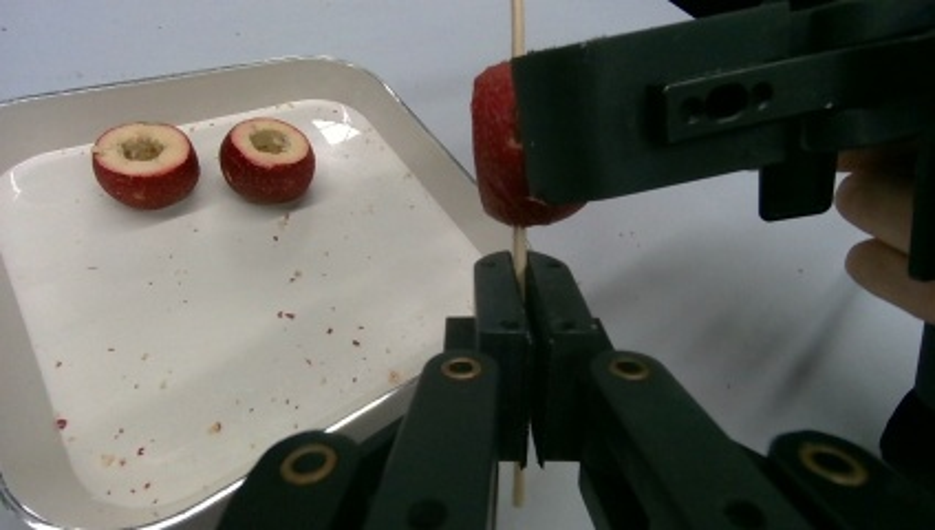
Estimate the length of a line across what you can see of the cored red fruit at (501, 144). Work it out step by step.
True size ≈ 2.6 cm
Opposite edges: (474, 93), (543, 224)
Size in pixels = sqrt((543 - 474)^2 + (224 - 93)^2) = 148 px
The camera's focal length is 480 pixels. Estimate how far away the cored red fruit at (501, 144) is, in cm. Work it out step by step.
Distance from the camera = focal length * true size / size in pixels = 480 * 2.6 / 148 = 8.4 cm
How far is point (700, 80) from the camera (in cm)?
6.9
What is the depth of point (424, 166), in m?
0.20
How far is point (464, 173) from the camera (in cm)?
18.7
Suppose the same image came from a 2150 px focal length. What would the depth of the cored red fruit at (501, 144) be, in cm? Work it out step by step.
Distance from the camera = focal length * true size / size in pixels = 2150 * 2.6 / 148 = 37.8 cm
